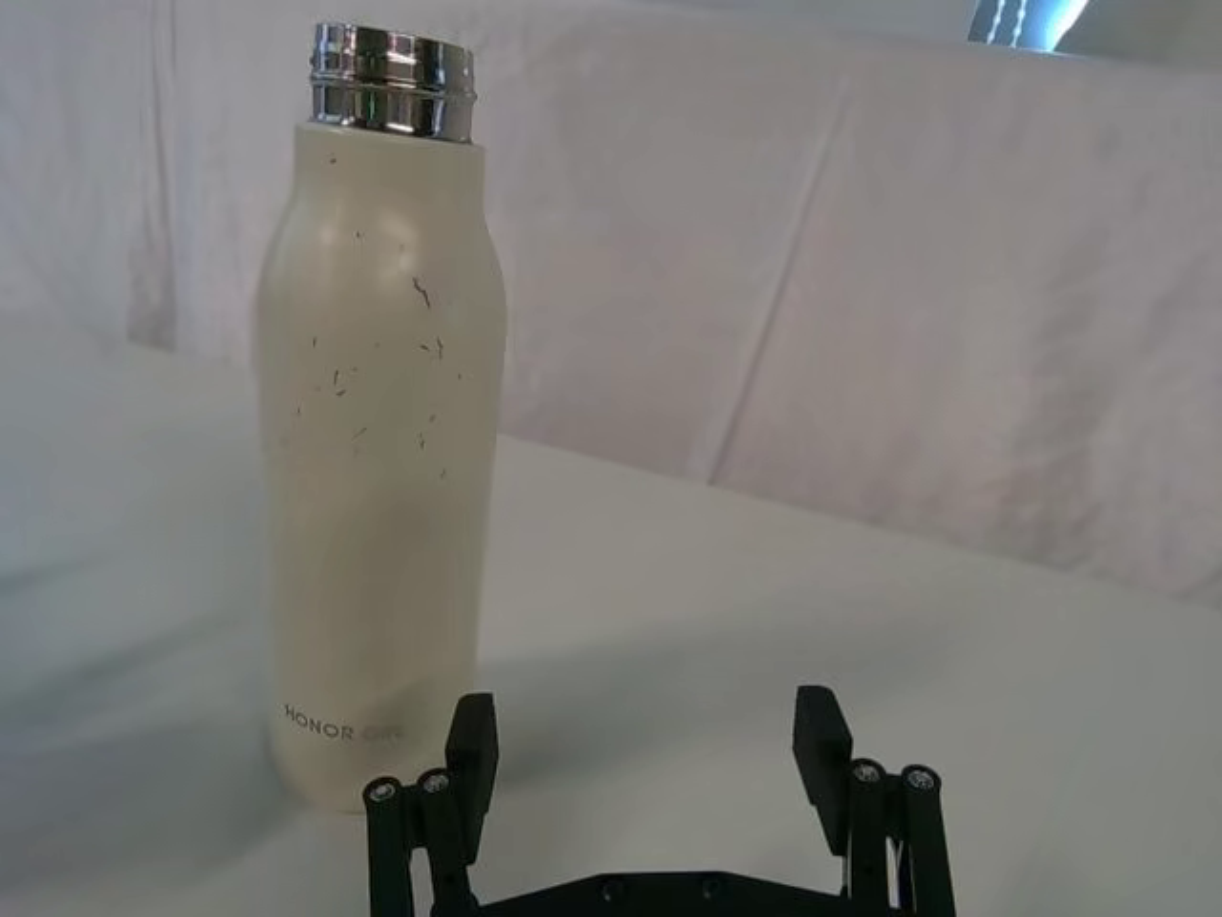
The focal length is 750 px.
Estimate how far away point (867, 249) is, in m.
0.507
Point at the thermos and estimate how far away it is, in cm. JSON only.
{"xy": [377, 461], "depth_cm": 19.6}
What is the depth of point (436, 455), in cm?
20.0
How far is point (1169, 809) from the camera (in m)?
0.299
